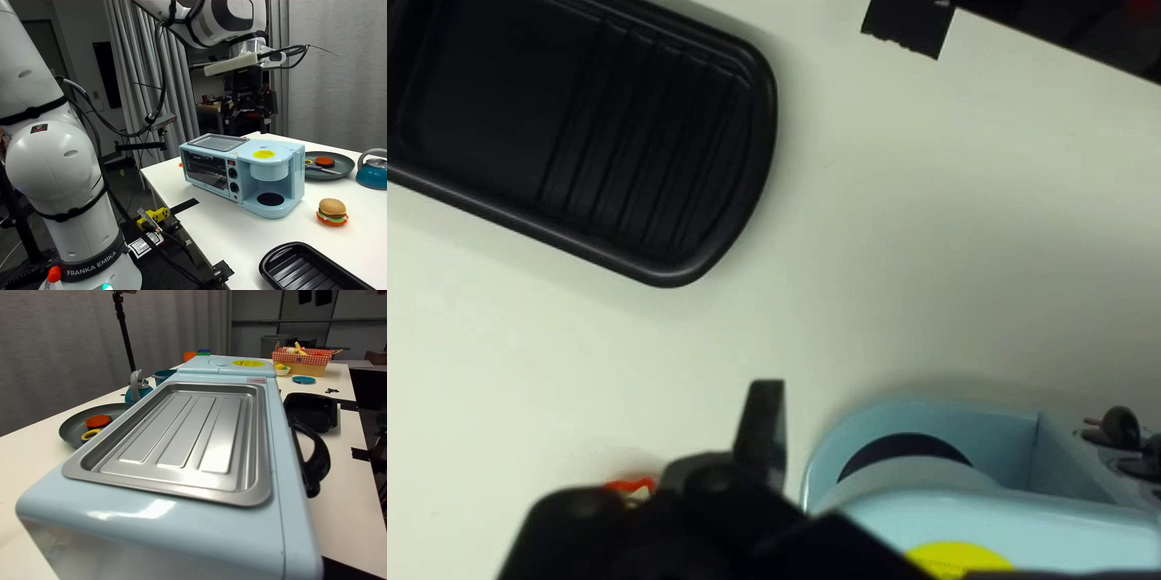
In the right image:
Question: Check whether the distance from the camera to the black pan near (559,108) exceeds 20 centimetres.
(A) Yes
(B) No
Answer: (A)

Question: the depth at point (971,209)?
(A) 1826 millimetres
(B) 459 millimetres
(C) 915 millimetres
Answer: (B)

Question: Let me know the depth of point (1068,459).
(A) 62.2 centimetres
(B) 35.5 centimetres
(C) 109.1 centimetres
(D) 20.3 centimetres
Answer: (B)

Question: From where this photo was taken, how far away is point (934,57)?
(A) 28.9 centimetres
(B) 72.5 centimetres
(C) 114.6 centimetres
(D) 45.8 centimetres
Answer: (D)

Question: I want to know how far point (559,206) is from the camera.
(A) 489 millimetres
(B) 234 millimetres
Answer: (A)

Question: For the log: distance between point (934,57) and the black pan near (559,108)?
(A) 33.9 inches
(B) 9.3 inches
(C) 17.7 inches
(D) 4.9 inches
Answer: (B)

